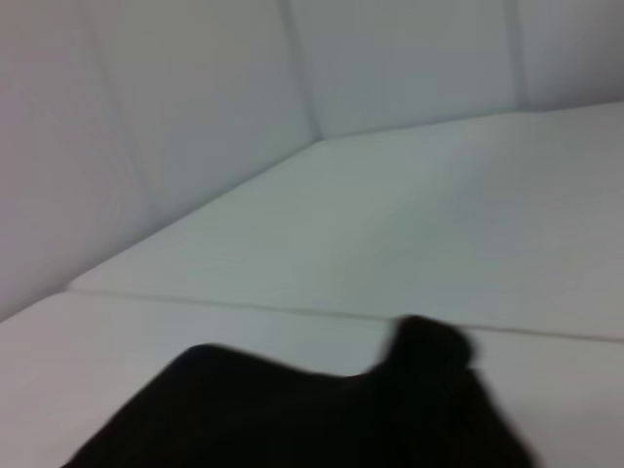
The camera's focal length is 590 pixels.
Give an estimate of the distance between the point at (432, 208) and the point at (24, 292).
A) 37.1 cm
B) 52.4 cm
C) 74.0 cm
B
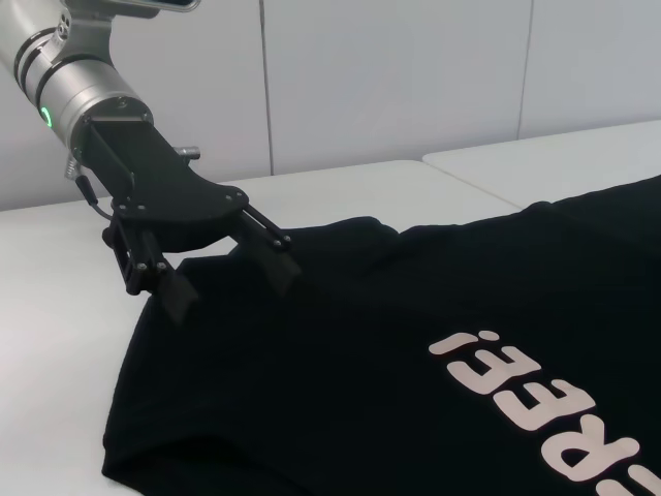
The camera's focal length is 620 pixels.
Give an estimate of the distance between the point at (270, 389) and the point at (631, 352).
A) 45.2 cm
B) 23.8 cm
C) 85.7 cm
B
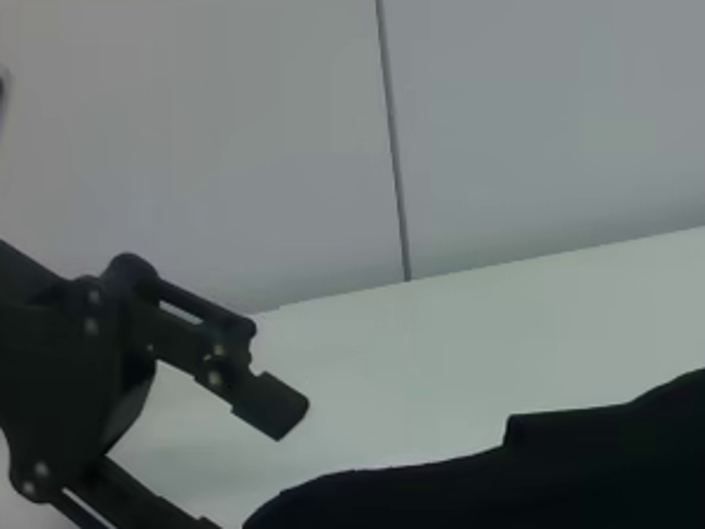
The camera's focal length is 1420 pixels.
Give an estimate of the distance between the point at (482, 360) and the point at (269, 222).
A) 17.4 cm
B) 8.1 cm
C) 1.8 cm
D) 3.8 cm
A
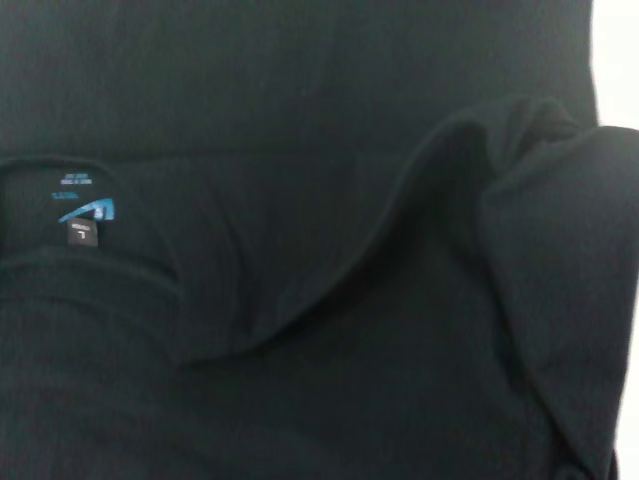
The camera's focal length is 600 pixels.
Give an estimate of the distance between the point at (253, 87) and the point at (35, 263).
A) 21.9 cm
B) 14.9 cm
B
